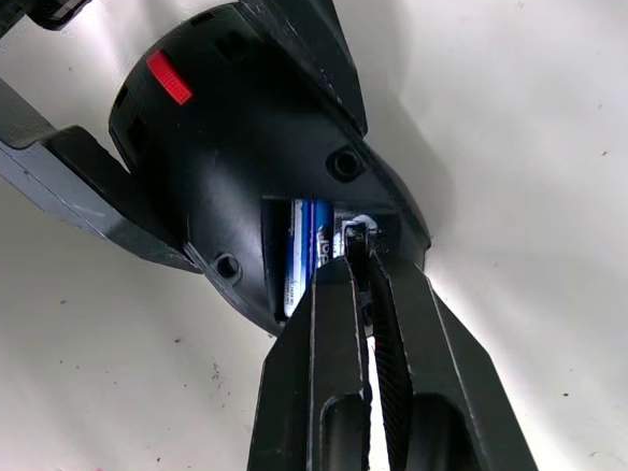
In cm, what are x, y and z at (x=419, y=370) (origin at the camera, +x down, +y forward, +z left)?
(2.0, 6.1, -1.6)

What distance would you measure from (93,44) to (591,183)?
0.561 feet

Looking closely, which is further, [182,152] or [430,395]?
[182,152]

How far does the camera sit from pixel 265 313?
11.9 centimetres

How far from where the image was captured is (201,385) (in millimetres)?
146

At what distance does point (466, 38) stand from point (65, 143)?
118 mm

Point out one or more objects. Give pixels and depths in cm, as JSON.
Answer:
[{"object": "receiver", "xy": [356, 231], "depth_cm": 11.5}, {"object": "seated battery", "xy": [302, 256], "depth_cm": 11.6}]

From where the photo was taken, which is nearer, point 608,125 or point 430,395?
point 430,395

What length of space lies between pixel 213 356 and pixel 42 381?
2.72 inches

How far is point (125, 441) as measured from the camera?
0.498 ft

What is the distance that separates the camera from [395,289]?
0.078 meters

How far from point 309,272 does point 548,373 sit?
8.3 cm

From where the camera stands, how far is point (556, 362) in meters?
0.129

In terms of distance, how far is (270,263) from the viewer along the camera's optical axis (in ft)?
0.377

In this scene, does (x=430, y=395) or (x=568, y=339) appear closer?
(x=430, y=395)

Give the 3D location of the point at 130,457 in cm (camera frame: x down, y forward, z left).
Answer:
(8.1, 15.2, 6.7)

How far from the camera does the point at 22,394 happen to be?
15.7 centimetres

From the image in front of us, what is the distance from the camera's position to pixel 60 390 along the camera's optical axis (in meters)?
0.154
